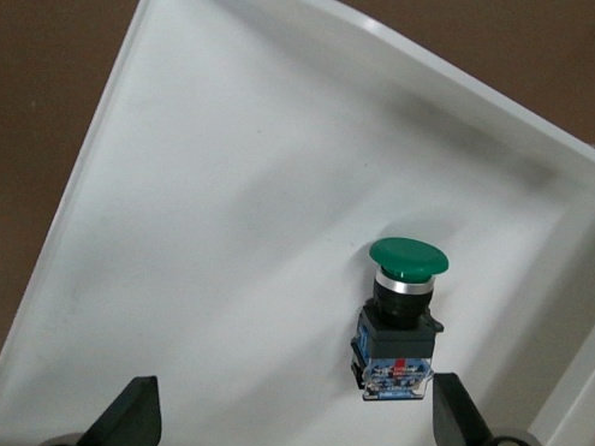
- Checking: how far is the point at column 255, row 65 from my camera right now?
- The depth of the point at column 255, row 65 is 0.210 meters.
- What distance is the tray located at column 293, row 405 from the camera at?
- The camera is separated from the tray located at column 293, row 405 by 0.261 meters.
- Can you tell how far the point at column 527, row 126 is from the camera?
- The distance between the lens and the point at column 527, row 126 is 0.179 meters.
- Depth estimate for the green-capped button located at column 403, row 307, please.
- From the lens, the green-capped button located at column 403, row 307 is about 0.222 meters away.
